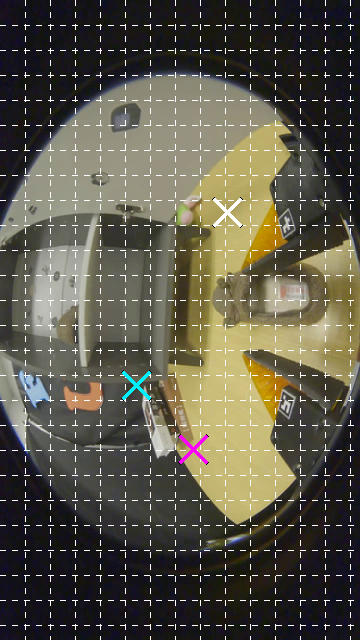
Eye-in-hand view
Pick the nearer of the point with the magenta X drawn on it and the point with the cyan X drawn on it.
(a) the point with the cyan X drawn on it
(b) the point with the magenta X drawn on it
(b)
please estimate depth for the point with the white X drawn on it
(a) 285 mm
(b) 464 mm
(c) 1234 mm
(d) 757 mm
(a)
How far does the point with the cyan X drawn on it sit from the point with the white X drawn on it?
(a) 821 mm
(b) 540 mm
(a)
